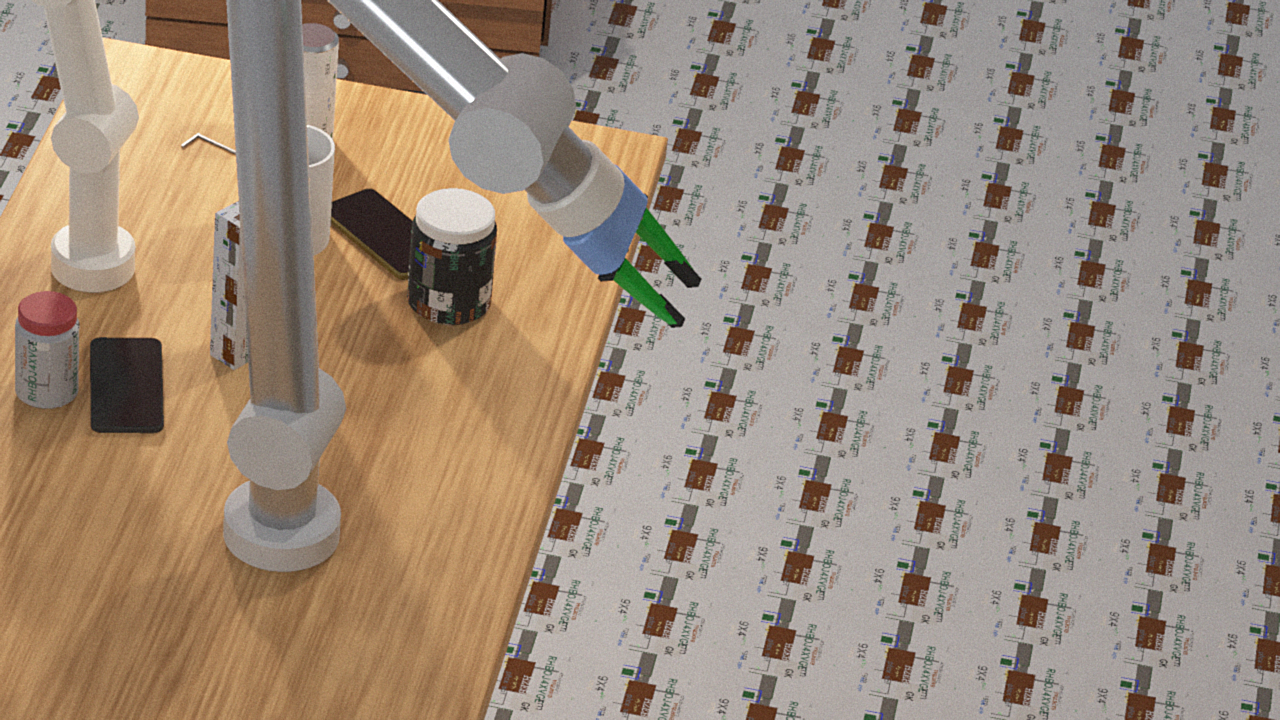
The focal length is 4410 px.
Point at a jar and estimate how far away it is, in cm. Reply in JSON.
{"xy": [47, 350], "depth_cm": 417.7}
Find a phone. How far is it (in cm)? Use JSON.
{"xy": [375, 228], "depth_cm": 449.7}
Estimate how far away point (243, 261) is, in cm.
390.9
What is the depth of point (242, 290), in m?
4.248
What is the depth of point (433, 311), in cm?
437.6
